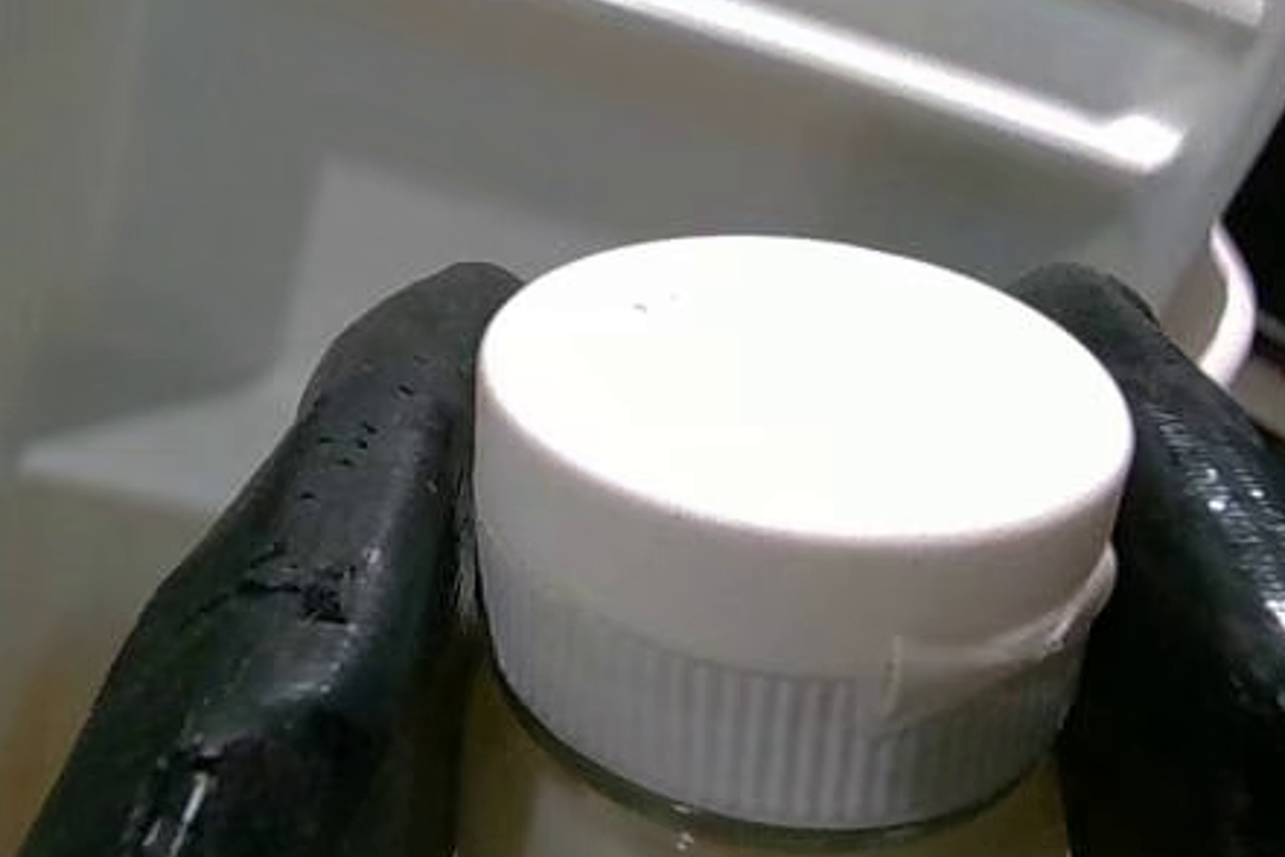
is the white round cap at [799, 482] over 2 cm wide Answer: Yep.
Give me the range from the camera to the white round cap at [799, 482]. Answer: I'd estimate 5.8 cm.
